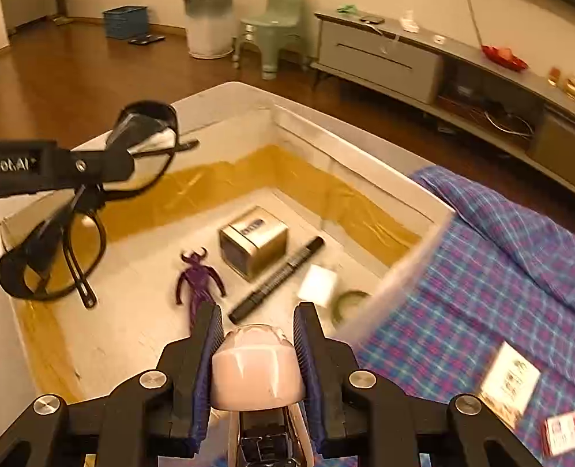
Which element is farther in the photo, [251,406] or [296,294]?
[296,294]

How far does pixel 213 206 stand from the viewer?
1.275ft

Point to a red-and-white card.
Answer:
(570, 432)

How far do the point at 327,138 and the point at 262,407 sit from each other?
283mm

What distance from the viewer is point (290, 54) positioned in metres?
1.94

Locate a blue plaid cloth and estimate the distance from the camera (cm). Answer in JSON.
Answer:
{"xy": [515, 267], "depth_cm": 38.2}

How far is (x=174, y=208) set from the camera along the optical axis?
0.35m

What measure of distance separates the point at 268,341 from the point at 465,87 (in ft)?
5.51

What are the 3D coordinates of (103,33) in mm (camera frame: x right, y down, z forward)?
(-1851, -2054, 2857)

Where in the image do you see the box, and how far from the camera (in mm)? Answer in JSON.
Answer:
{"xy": [314, 130], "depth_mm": 336}

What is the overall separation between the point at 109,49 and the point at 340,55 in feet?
6.71

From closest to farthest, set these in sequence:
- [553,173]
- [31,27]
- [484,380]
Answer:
[484,380], [553,173], [31,27]

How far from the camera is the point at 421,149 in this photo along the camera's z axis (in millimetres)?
1465

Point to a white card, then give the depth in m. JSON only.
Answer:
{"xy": [510, 383], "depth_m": 0.251}

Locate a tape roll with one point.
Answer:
(351, 301)

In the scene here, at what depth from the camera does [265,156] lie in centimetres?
40.1

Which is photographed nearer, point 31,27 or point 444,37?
point 444,37

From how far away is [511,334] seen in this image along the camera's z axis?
1.030ft

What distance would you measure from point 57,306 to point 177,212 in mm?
162

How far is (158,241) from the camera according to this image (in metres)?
0.36

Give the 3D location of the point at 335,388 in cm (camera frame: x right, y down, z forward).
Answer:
(1.2, 3.7, 7.8)

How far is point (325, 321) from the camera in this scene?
318 millimetres

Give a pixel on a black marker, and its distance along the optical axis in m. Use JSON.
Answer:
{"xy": [279, 276], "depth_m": 0.340}
